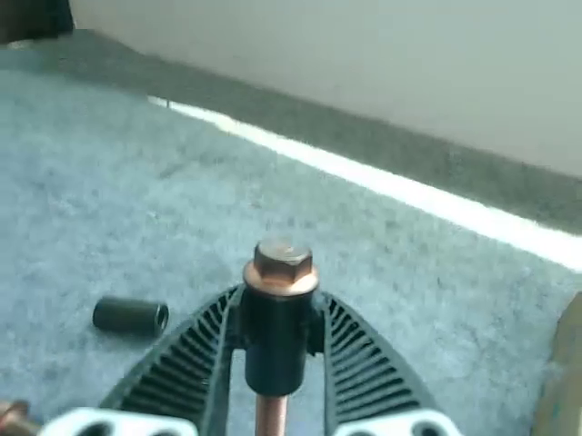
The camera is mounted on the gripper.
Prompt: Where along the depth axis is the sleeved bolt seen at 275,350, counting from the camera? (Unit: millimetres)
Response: ~112 millimetres

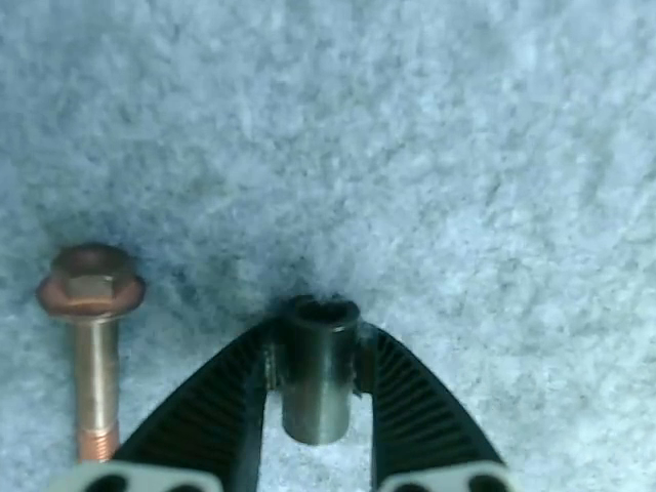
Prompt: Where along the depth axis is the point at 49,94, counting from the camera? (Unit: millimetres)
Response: ~92 millimetres

